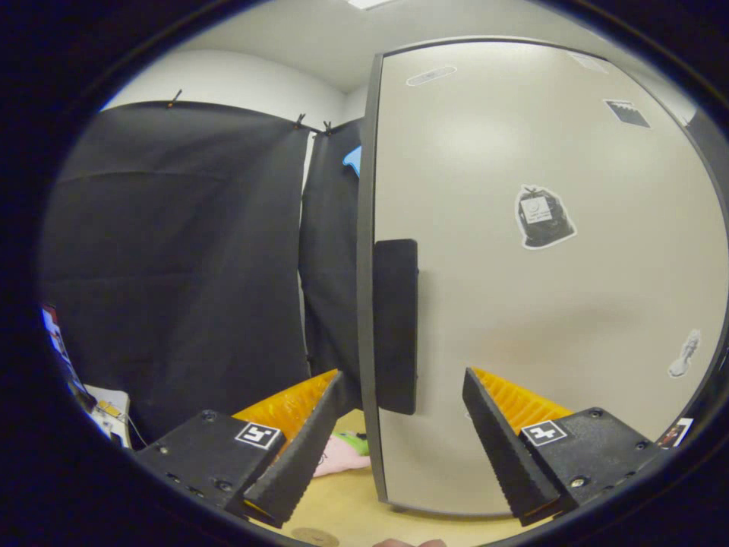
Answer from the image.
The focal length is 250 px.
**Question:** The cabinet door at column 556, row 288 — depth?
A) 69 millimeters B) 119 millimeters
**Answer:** B

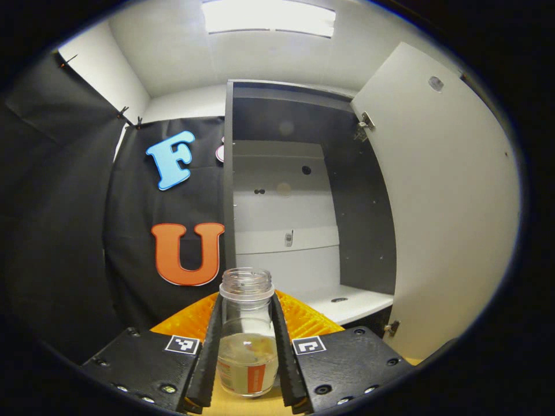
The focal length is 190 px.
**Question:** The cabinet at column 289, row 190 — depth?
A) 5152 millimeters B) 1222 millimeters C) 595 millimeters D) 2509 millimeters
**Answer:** C

